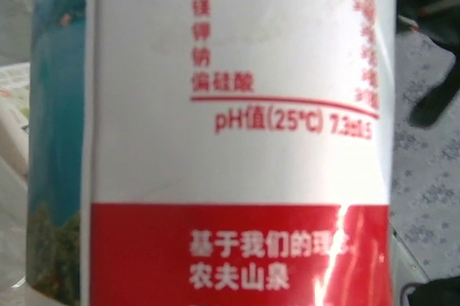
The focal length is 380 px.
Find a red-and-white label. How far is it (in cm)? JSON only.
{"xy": [240, 77], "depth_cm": 5.0}
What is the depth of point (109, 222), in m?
0.05
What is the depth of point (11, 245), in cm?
24.4
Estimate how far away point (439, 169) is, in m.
0.63
